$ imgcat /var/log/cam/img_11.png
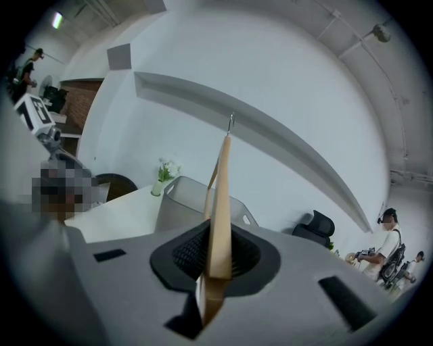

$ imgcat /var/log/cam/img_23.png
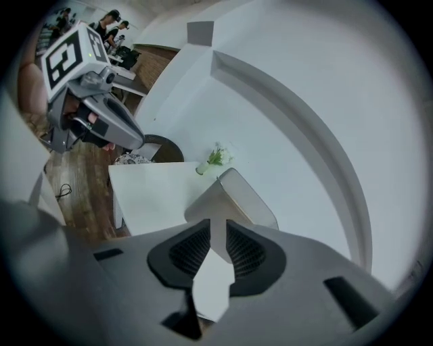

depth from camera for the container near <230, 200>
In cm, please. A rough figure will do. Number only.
29
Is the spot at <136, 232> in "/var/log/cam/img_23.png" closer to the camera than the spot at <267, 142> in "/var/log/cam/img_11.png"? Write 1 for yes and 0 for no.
1
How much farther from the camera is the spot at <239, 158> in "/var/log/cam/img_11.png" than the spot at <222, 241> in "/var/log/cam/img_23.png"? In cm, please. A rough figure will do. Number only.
34
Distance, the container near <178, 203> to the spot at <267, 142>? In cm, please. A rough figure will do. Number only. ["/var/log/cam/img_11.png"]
69
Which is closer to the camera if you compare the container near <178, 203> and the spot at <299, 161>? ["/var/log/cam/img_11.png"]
container near <178, 203>
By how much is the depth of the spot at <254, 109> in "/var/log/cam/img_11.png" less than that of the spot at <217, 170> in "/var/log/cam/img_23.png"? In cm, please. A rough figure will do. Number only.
25
